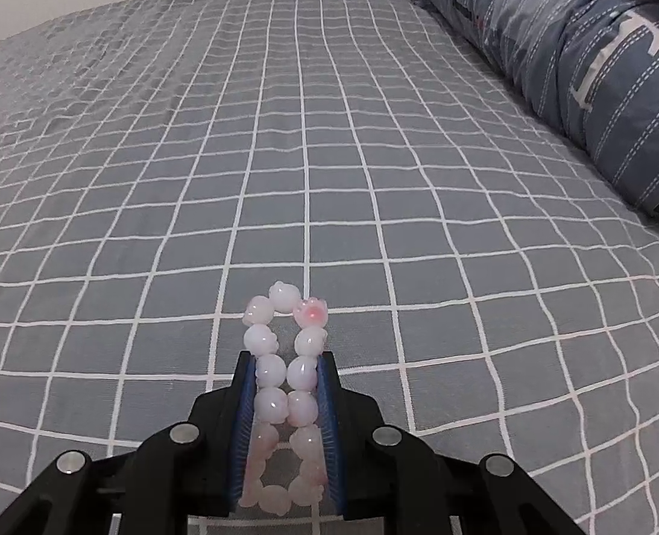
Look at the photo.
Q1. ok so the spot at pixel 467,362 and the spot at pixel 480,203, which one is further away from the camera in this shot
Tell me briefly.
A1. The spot at pixel 480,203 is deeper.

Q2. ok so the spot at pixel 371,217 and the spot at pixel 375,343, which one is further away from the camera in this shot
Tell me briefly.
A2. The spot at pixel 371,217 is deeper.

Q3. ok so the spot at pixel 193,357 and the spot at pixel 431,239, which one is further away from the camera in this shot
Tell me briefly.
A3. The spot at pixel 431,239 is deeper.

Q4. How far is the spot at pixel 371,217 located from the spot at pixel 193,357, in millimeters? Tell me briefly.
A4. My estimate is 154 millimetres.

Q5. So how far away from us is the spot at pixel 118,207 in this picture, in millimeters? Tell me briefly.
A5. 263 millimetres from the camera.

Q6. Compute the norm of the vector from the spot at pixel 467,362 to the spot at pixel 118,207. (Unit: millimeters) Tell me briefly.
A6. About 275 millimetres.

